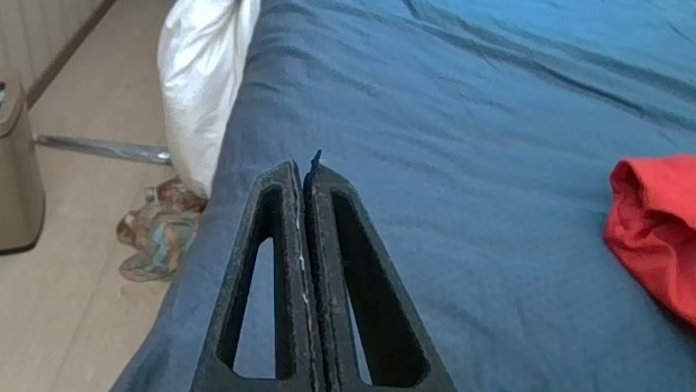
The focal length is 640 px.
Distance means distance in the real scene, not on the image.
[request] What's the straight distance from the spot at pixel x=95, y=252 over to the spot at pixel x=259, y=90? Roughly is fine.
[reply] Straight line: 81 cm.
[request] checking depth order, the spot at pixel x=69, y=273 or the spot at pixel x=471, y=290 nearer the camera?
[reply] The spot at pixel x=471, y=290 is nearer.
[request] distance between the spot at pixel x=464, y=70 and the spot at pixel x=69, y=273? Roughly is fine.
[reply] It's about 93 cm.
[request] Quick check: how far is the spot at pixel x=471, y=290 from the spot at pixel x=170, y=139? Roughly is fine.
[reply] I'd say 81 cm.
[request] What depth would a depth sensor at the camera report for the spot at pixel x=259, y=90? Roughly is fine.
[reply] Estimated at 66 cm.
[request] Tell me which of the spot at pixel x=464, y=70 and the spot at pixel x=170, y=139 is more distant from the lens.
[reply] The spot at pixel x=170, y=139 is farther.
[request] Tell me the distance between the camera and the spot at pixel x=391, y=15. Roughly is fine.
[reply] The camera is 80 cm from the spot at pixel x=391, y=15.
